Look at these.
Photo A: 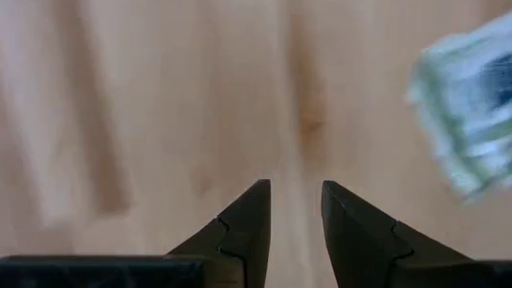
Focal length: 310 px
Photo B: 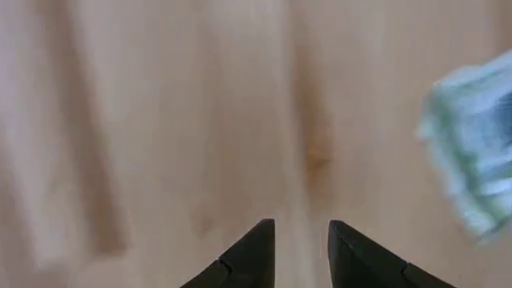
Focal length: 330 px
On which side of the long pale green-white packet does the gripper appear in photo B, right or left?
left
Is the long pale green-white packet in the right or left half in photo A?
right
